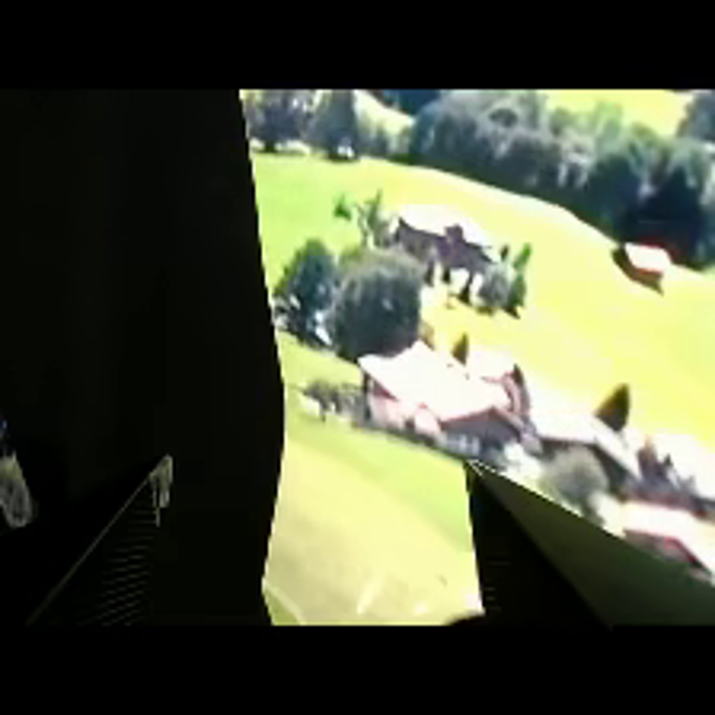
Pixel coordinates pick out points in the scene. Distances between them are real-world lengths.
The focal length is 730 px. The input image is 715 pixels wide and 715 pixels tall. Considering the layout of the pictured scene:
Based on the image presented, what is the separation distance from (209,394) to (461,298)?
9.5cm

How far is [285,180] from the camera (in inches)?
9.09

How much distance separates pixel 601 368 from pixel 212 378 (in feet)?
0.418

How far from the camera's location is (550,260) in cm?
20.3

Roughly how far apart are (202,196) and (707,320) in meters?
0.156

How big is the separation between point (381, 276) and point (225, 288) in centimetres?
5.6

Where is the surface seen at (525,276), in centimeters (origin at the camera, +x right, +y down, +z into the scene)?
(6.1, -3.4, 20.6)

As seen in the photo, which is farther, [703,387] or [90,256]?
[90,256]

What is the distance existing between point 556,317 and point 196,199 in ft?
0.405

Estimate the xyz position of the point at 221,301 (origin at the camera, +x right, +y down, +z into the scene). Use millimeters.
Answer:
(-30, -33, 250)

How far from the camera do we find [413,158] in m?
0.213

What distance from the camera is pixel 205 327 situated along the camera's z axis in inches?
10.01

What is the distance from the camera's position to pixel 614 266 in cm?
19.6

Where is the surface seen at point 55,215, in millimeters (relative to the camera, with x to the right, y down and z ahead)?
(-93, -67, 269)

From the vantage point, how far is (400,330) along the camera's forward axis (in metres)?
0.225

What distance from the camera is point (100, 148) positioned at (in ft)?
0.841

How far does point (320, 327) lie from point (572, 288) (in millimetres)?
78

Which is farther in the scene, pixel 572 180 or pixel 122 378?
pixel 122 378

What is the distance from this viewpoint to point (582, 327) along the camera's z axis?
0.665ft

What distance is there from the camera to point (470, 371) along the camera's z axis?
0.218m

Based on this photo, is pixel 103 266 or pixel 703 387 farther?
pixel 103 266
